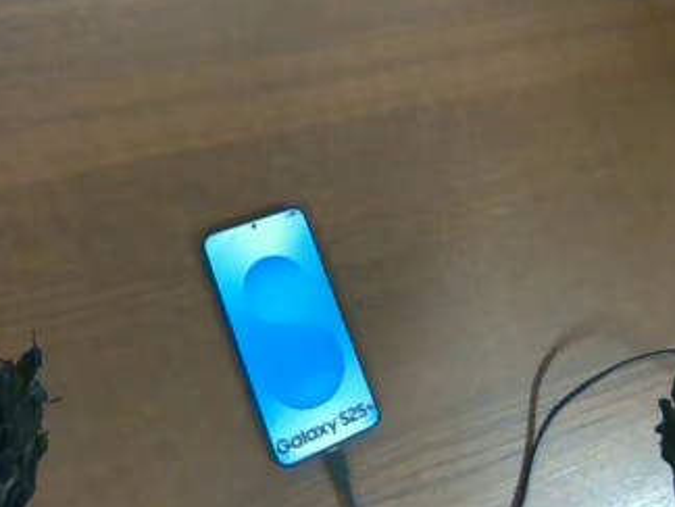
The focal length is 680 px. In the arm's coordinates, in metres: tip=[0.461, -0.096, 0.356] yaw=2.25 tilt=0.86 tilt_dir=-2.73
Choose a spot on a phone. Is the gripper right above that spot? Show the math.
Phone: at (313, 397)
Spot straight below the gripper: (192, 424)
Error right in the image ≈ 0.076 m
Error up in the image ≈ 0.017 m
Image right, in the arm's axes = (cos(yaw), sin(yaw)) = (cos(2.25), sin(2.25)) = (-0.628, 0.778)
Image up, in the arm's axes = (-sin(yaw), cos(yaw)) = (-0.778, -0.628)
Move = error right * image right + error up * image up = 0.076 * (-0.628, 0.778) + 0.017 * (-0.778, -0.628) = (-0.061, 0.048) m
Goal = tip + move = (0.461, -0.096) + (-0.061, 0.048) = (0.400, -0.048) m
Distance to move = sqrt((-0.061)^2 + 0.048^2) = 0.078 m
Lined up (within 0.02 m)? 0.078 >= 0.02, so no
